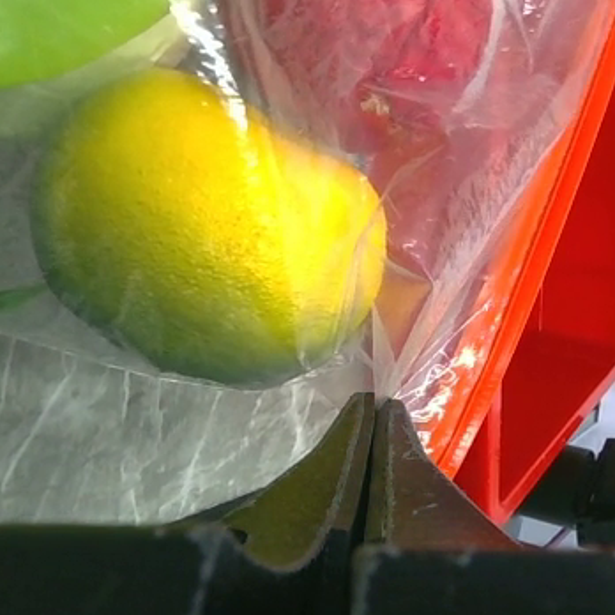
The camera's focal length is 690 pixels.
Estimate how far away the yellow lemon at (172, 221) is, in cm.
12.2
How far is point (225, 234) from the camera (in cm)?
11.9
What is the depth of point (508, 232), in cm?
15.8
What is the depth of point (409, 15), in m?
0.157
